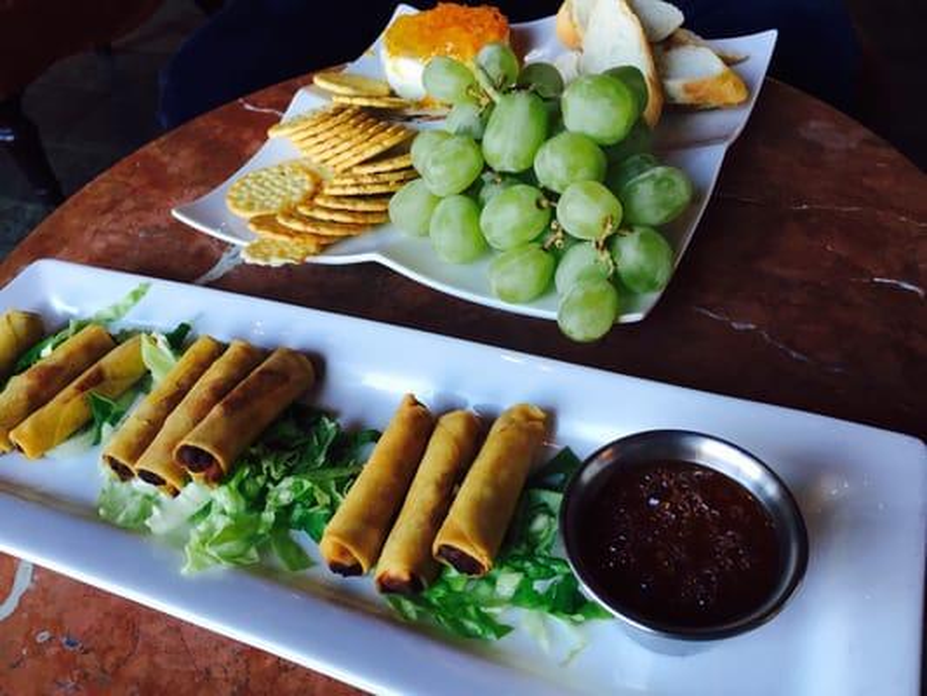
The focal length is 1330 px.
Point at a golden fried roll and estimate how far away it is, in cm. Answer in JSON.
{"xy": [428, 505], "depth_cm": 41.1}
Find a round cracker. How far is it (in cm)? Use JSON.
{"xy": [272, 188], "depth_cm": 55.6}
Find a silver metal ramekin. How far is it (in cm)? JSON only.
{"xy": [713, 461], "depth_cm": 39.2}
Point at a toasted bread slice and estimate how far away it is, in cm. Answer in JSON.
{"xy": [700, 79], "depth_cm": 53.9}
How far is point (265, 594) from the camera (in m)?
0.399
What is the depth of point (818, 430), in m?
0.413
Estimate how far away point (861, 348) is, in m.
0.457
